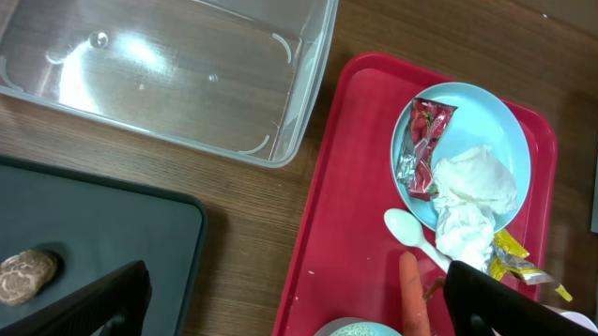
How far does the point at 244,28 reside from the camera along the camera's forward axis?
0.34 m

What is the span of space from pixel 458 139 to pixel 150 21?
380mm

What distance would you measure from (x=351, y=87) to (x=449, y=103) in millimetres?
122

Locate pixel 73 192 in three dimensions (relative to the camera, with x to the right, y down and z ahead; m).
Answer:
(-0.218, 0.024, 0.292)

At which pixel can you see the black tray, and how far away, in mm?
(102, 233), 293 mm

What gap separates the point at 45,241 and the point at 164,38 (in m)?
0.23

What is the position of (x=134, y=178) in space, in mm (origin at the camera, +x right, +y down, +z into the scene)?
(-165, 11, 306)

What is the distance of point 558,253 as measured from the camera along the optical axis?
0.39m

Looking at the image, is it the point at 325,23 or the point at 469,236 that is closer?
the point at 325,23

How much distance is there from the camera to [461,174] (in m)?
0.33

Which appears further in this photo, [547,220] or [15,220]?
[547,220]

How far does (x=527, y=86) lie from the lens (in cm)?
41.1

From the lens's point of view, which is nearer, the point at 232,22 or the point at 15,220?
the point at 15,220

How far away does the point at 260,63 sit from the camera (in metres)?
0.34

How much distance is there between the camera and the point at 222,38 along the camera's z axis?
1.113 feet

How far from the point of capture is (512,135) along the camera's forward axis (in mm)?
374

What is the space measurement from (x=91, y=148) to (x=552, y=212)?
553mm

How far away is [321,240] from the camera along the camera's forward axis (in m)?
0.33
